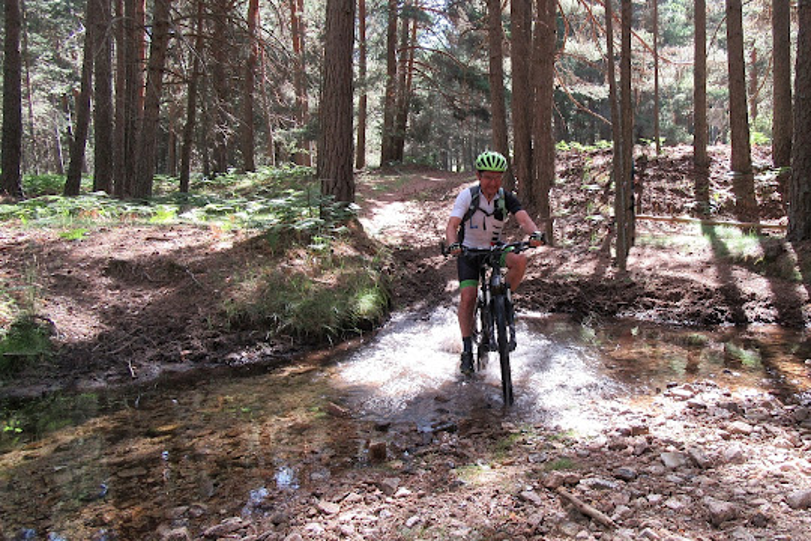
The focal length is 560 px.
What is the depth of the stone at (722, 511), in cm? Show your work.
Edge pixels: (703, 508), (738, 508)
True span ~ 19.2 cm
Span in the image = 738 - 703 = 35 px
Distance from the camera = focal length * true span / span in the image = 560 * 19.2 / 35 = 307.2 cm
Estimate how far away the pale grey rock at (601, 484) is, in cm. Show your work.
Edge pixels: (579, 481), (618, 485)
True span ~ 23.9 cm
Span in the image = sqrt((618 - 579)**2 + (485 - 481)**2) = 39 px
Distance from the camera = focal length * true span / span in the image = 560 * 23.9 / 39 = 343.2 cm
